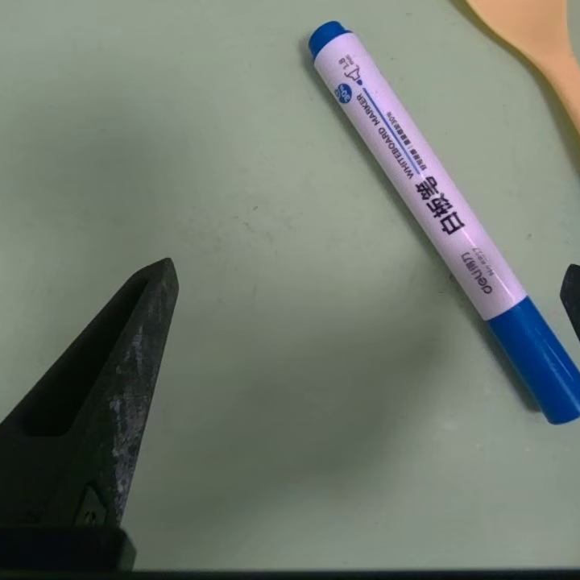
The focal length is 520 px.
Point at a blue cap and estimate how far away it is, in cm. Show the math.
Location: (544, 367)
Opposite edges: (509, 309), (577, 417)
Span in pixels = √((577 − 509)² + (417 − 309)²) = 128 px
True span ≈ 3.8 cm
Depth = focal length × true span / span in pixels = 520 × 3.8 / 128 = 15.4 cm
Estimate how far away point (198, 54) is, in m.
0.177
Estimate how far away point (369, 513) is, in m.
0.165
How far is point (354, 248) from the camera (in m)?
0.172
